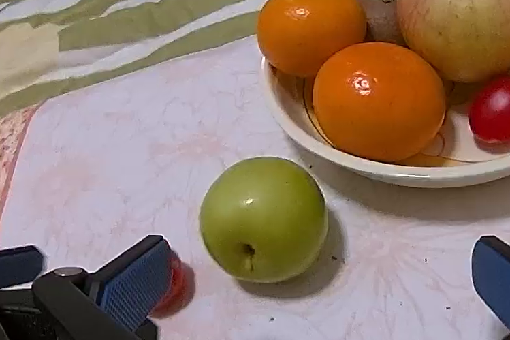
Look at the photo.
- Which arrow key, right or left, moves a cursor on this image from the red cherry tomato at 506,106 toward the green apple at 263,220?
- left
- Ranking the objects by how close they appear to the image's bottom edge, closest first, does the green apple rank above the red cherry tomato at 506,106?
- yes
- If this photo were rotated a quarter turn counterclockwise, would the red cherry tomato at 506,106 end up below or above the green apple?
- above
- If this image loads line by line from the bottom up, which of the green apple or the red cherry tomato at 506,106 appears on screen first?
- the green apple
